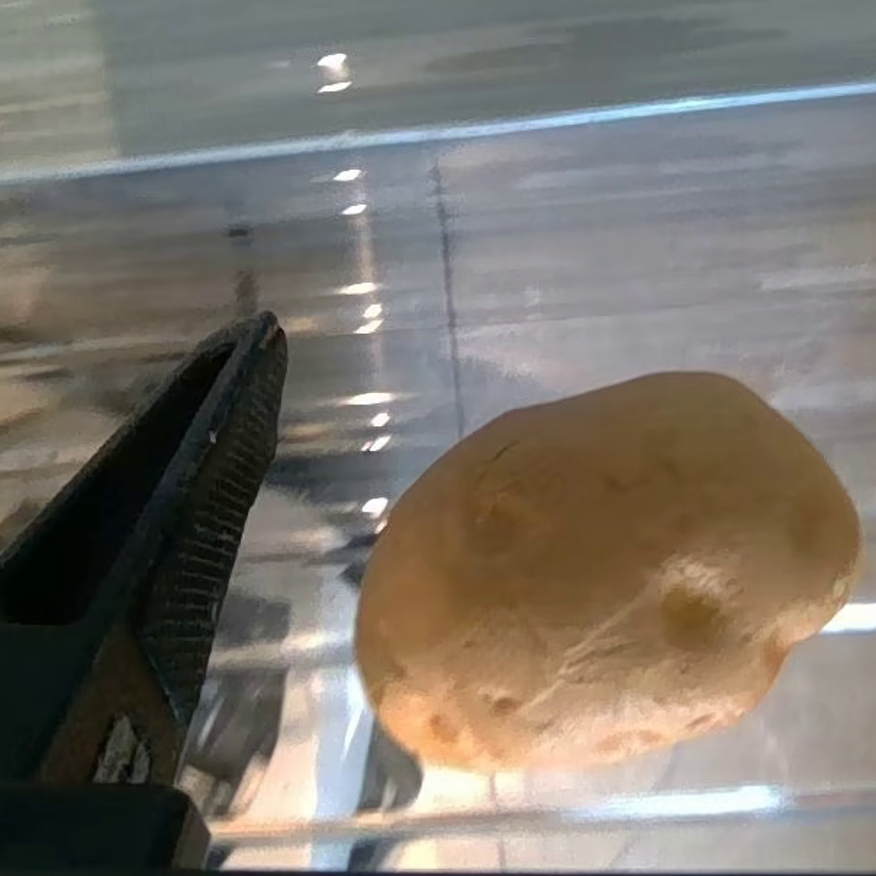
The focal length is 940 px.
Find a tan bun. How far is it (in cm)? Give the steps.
Position in the image: (620, 550)
Edge pixels: (558, 401), (649, 749)
Apparent size = √((649 - 558)² + (749 - 401)²) = 360 px
True size ≈ 5.7 cm
Distance from the camera = focal length × true size / apparent size = 940 × 5.7 / 360 = 14.9 cm
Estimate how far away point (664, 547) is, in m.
0.141
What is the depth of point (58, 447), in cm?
22.3
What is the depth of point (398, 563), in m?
0.156
